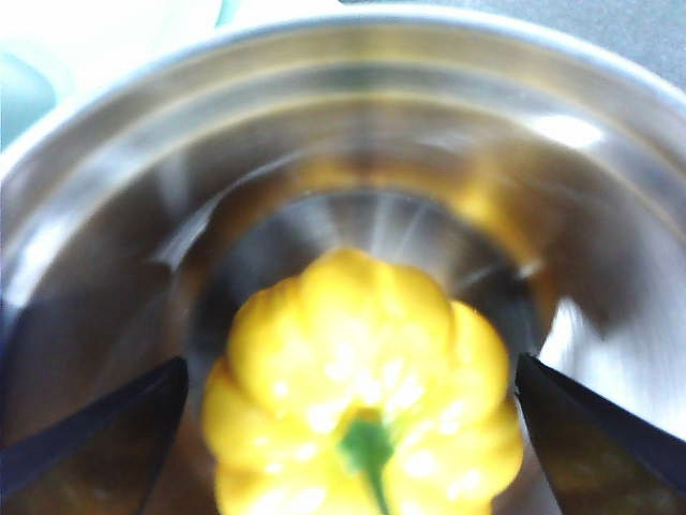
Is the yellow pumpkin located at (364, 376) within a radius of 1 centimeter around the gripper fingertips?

No.

